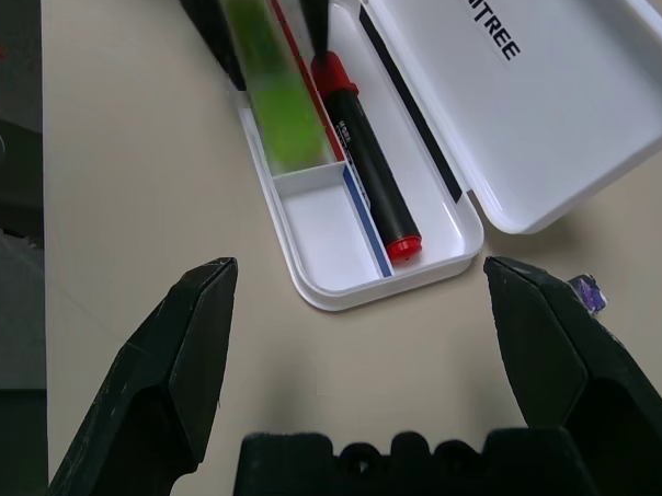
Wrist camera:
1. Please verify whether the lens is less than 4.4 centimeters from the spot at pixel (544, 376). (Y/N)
N
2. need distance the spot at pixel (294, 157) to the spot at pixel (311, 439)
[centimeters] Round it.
16
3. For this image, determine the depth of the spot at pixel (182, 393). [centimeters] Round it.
8
